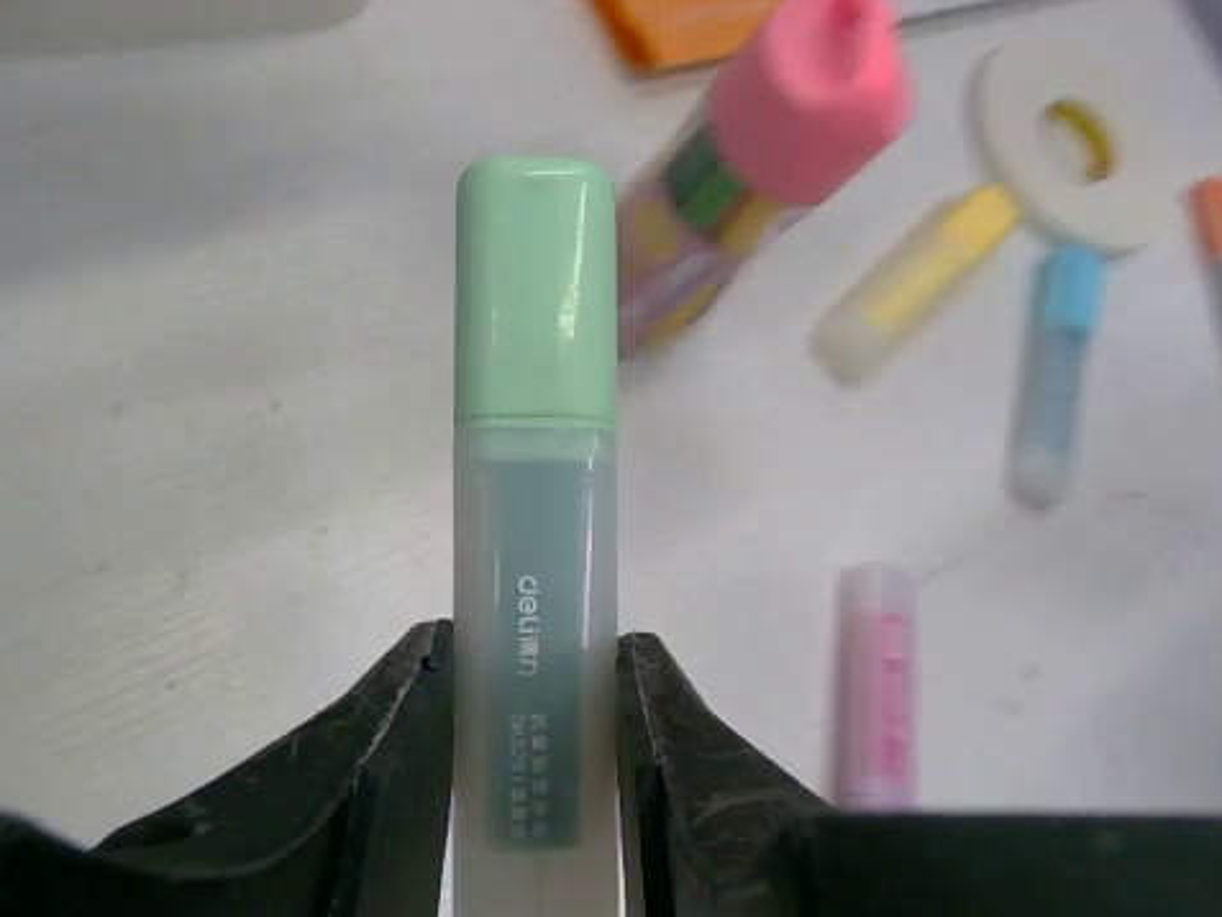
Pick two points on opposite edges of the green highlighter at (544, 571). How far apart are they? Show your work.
Actual size ≈ 2.2 cm
Opposite edges: (454, 571), (613, 571)
Size in pixels = 613 - 454 = 159 px
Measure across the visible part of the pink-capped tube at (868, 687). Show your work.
Actual size ≈ 2.6 cm
Opposite edges: (836, 687), (915, 687)
Size in pixels = 915 - 836 = 79 px
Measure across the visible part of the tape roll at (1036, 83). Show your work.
Actual size ≈ 10.7 cm
Opposite edges: (1011, 45), (1128, 250)
Size in pixels = sqrt((1128 - 1011)^2 + (250 - 45)^2) = 236 px
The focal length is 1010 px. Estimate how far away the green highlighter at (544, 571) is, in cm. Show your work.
Depth = focal length * actual size / size in pixels = 1010 * 2.2 / 159 = 14.0 cm
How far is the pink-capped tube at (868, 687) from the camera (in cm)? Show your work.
Depth = focal length * actual size / size in pixels = 1010 * 2.6 / 79 = 33.2 cm
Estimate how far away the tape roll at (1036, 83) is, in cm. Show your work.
Depth = focal length * actual size / size in pixels = 1010 * 10.7 / 236 = 45.8 cm
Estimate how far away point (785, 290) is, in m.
0.371
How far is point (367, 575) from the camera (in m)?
0.283
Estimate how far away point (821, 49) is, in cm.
22.6
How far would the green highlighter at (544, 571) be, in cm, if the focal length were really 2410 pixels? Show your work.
Depth = focal length * actual size / size in pixels = 2410 * 2.2 / 159 = 33.3 cm
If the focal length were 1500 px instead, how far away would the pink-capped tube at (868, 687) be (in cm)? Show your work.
Depth = focal length * actual size / size in pixels = 1500 * 2.6 / 79 = 49.4 cm
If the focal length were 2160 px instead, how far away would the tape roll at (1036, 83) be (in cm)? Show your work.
Depth = focal length * actual size / size in pixels = 2160 * 10.7 / 236 = 97.9 cm
